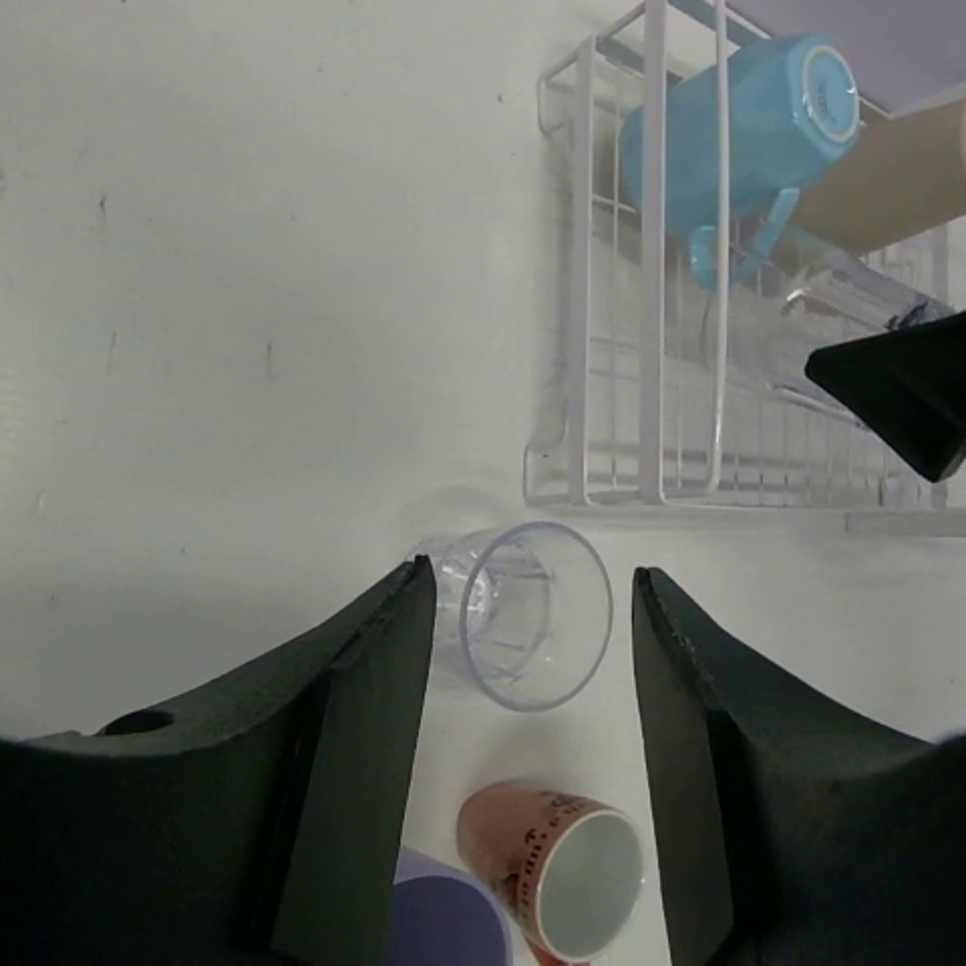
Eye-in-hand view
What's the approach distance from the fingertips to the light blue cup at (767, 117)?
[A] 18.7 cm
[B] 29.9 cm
B

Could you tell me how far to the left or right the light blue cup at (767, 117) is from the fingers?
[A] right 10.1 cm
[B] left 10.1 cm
A

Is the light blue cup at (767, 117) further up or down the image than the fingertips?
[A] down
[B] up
B

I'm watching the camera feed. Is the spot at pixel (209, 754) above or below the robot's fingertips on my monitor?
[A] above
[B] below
B

